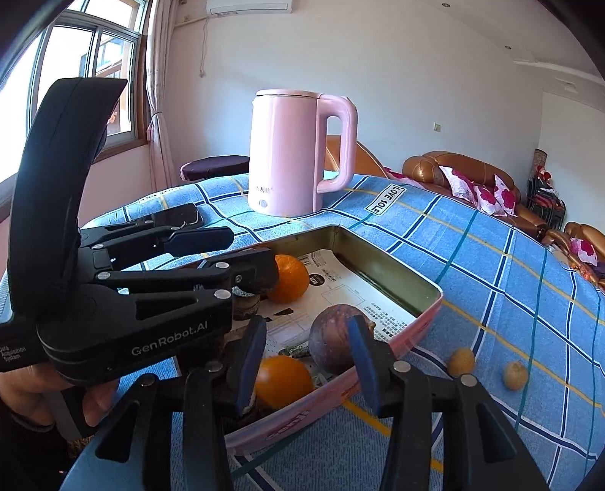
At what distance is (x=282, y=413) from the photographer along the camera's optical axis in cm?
8.6

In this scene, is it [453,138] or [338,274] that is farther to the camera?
[453,138]

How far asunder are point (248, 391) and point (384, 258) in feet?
0.603

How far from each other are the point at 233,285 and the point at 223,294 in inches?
1.21

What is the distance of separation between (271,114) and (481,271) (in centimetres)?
38.4

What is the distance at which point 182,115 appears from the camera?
1793 mm

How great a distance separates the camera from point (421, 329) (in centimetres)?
15.0

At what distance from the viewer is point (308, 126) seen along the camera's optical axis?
33.0cm

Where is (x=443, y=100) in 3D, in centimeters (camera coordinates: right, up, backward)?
(159.4, 169.7, -192.9)

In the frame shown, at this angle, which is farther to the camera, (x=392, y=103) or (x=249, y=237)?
(x=392, y=103)

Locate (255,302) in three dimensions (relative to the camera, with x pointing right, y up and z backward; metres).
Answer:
(-0.040, -0.048, -0.189)

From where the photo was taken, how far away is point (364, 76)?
181.3 cm

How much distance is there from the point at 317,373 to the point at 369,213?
0.293m

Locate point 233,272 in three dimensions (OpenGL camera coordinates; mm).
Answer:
(-37, -14, -121)

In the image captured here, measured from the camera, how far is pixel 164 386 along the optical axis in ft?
0.201

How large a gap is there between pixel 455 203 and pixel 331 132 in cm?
202.9

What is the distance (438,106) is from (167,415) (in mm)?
2982

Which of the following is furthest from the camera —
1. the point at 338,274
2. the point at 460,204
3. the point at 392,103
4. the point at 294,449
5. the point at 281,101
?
the point at 392,103

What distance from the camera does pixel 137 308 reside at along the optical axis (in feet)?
0.218

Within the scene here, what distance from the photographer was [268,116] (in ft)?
1.072

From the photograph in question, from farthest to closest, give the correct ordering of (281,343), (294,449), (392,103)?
(392,103) > (281,343) > (294,449)

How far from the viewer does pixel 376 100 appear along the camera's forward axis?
76.51 inches

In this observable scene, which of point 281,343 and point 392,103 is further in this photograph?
point 392,103
